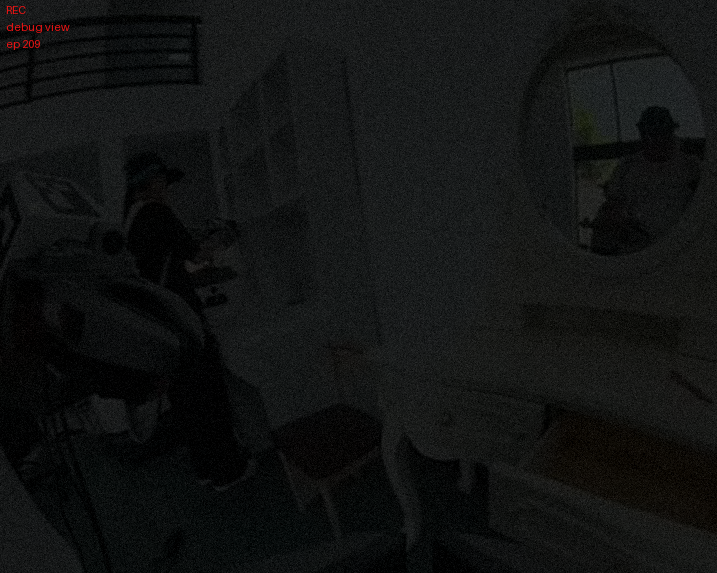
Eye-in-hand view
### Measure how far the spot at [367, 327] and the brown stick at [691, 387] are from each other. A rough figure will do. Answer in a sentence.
The direct distance between the spot at [367, 327] and the brown stick at [691, 387] works out to 129 centimetres.

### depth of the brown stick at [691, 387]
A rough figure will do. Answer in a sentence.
The estimated depth of the brown stick at [691, 387] from the camera is 38 centimetres.

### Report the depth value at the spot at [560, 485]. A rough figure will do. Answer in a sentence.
In camera coordinates, the spot at [560, 485] has a depth of 31 centimetres.

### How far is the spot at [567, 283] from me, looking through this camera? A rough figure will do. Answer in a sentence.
From the viewpoint of this photo, the spot at [567, 283] is 82 centimetres away.

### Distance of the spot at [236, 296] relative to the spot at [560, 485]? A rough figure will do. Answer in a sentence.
The spot at [236, 296] lies at a distance from the spot at [560, 485] of about 247 centimetres.

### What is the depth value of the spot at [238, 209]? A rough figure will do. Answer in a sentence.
The z-distance from the camera to the spot at [238, 209] is 193 centimetres.

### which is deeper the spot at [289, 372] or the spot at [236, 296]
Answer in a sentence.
Of the spot at [289, 372] and the spot at [236, 296], the more distant from the viewpoint is the spot at [236, 296].

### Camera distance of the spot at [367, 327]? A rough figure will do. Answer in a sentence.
Measured from the camera, the spot at [367, 327] is 156 centimetres away.

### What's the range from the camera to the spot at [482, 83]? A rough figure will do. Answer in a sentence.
In camera coordinates, the spot at [482, 83] has a depth of 98 centimetres.

